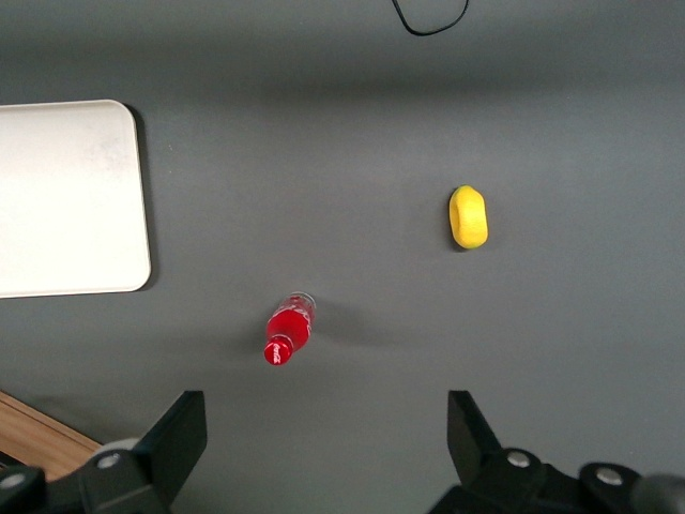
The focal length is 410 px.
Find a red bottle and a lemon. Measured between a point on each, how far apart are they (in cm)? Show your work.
Red bottle: at (289, 330), depth ≈ 46.1 cm
Lemon: at (467, 217), depth ≈ 54.3 cm
Offset across the image ≈ 25.9 cm
Depth offset = 54.3 - 46.1 = 8.2 cm
Straight-line distance = √(offset across the image² + depth offset²) = √(25.9² + 8.2²) = 27.2 cm
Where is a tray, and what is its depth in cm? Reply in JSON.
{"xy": [66, 198], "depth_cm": 59.0}
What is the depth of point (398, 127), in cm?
58.1
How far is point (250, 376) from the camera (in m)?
0.623
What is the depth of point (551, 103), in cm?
57.7
